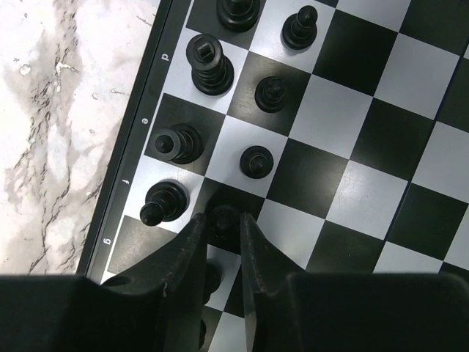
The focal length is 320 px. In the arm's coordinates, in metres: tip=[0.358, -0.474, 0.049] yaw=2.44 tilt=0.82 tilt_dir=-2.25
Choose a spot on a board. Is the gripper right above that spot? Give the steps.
Board: at (401, 191)
Spot straight below the gripper: (223, 218)
Offset right in the picture ~ 0.087 m
Offset up in the picture ~ 0.013 m
Picture right, in the arm's axes = (cos(yaw), sin(yaw)) = (cos(2.44), sin(2.44)) = (-0.764, 0.645)
Picture up, in the arm's axes = (-sin(yaw), cos(yaw)) = (-0.645, -0.764)
Move = offset right * picture right + offset up * picture up = 0.087 * (-0.764, 0.645) + 0.013 * (-0.645, -0.764) = (-0.075, 0.046) m
Target = tip + move = (0.358, -0.474) + (-0.075, 0.046) = (0.283, -0.428) m
Distance to move = sqrt((-0.075)**2 + 0.046**2) = 0.088 m
Lined up (within 0.02 m)? 0.088 >= 0.02, so no
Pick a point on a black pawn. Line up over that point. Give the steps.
Black pawn: at (299, 31)
Spot straight below the gripper: (223, 218)
Offset right in the picture ~ 0.033 m
Offset up in the picture ~ 0.084 m
Picture right, in the arm's axes = (cos(yaw), sin(yaw)) = (cos(2.44), sin(2.44)) = (-0.764, 0.645)
Picture up, in the arm's axes = (-sin(yaw), cos(yaw)) = (-0.645, -0.764)
Move = offset right * picture right + offset up * picture up = 0.033 * (-0.764, 0.645) + 0.084 * (-0.645, -0.764) = (-0.079, -0.043) m
Target = tip + move = (0.358, -0.474) + (-0.079, -0.043) = (0.279, -0.517) m
Distance to move = sqrt((-0.079)**2 + (-0.043)**2) = 0.090 m
Lined up to begin with (within 0.02 m)? 0.090 >= 0.02, so no
